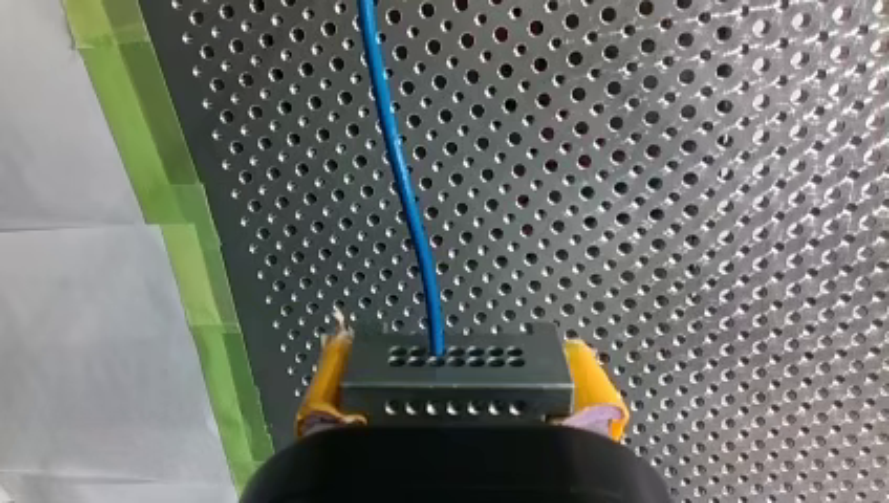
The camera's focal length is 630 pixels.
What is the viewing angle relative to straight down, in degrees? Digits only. 24
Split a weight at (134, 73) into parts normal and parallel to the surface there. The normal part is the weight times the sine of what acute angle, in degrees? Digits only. 89
